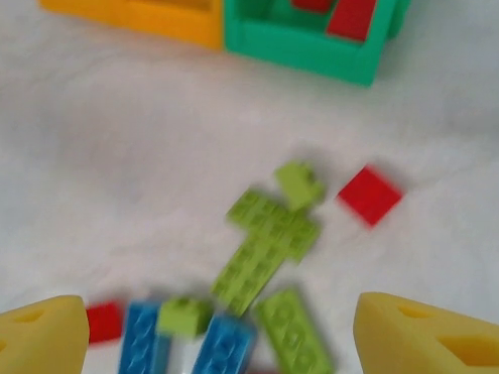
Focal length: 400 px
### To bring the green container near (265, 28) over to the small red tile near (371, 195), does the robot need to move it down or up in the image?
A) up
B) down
B

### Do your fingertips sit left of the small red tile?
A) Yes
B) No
A

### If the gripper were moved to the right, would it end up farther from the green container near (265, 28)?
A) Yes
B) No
B

